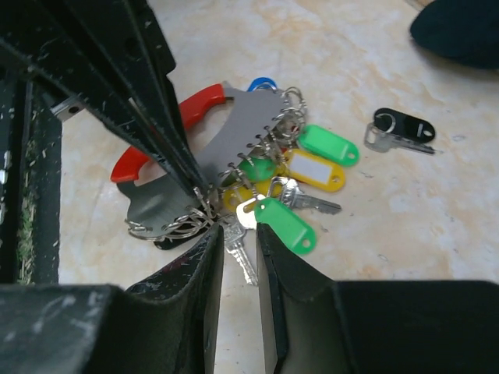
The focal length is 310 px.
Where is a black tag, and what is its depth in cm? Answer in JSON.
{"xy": [395, 122], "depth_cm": 23.6}
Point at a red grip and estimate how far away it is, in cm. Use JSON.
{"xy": [195, 107], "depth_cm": 24.5}
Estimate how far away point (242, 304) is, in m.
0.197
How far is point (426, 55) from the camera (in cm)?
26.5
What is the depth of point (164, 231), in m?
0.184
